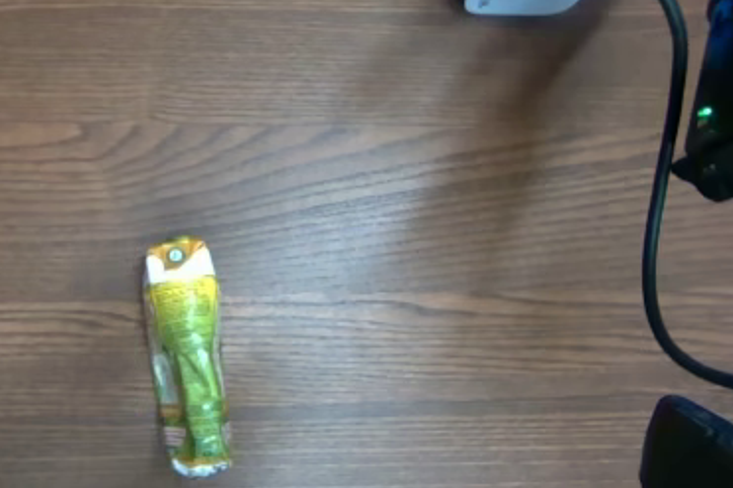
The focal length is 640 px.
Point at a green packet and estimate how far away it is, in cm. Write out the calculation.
Position in the image: (180, 281)
Edges: (176, 240), (196, 476)
Span in pixels = sqrt((196 - 176)**2 + (476 - 240)**2) = 237 px
True span ~ 13.8 cm
Distance = focal length * true span / span in pixels = 640 * 13.8 / 237 = 37.3 cm
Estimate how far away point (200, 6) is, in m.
0.473
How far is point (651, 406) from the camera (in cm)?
45.9
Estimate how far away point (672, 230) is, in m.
0.488
